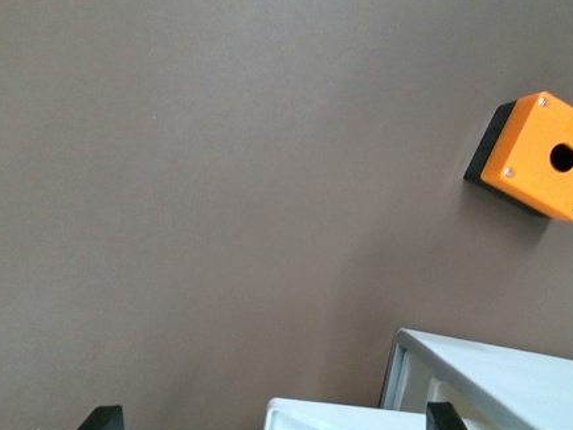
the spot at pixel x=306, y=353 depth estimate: 425 mm
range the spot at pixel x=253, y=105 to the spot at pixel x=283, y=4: 83 mm
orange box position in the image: x=544, y=158
